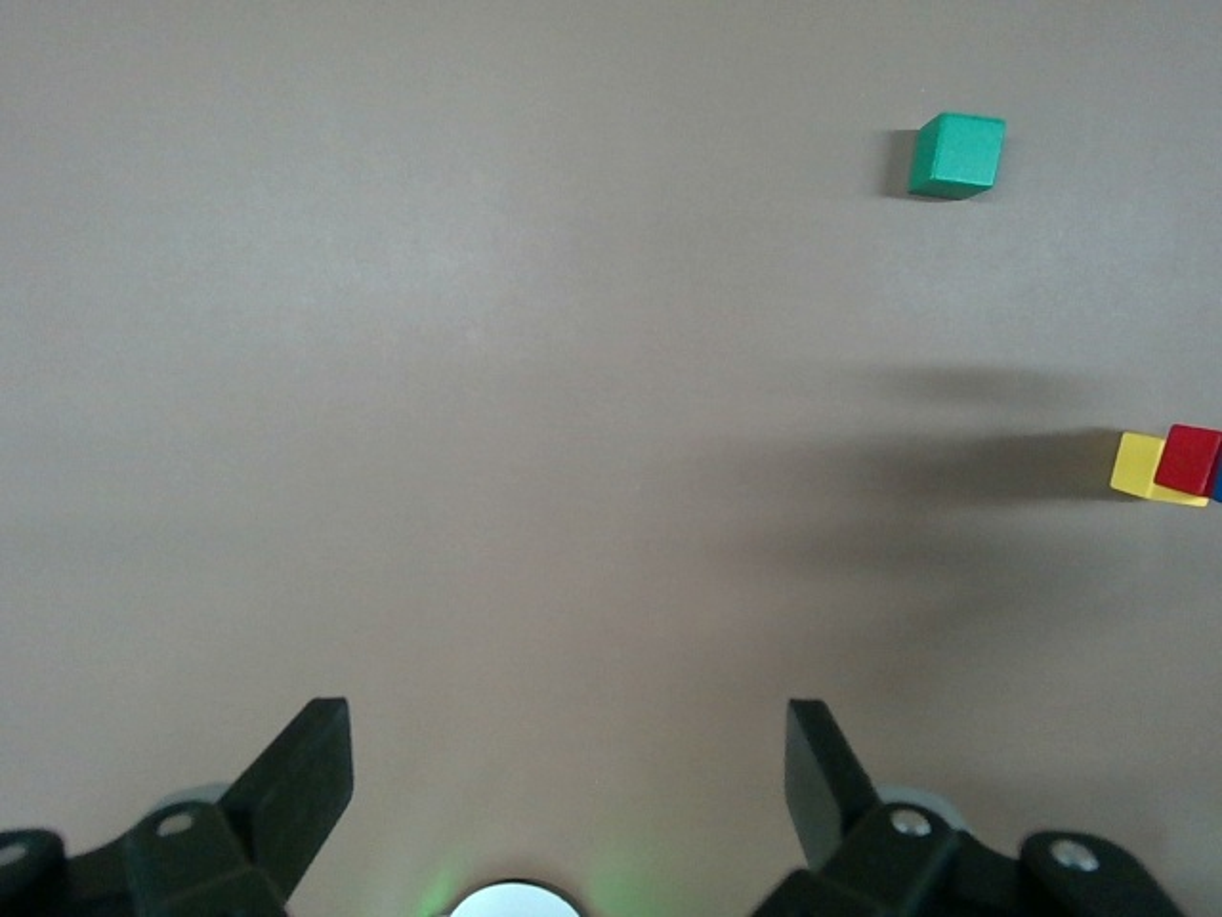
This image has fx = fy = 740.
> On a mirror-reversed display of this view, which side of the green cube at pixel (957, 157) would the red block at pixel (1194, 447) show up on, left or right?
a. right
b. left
b. left
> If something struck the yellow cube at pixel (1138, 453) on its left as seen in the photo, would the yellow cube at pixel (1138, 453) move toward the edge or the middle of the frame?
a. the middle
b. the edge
b. the edge
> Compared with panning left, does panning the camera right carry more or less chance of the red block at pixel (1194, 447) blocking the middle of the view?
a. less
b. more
b. more
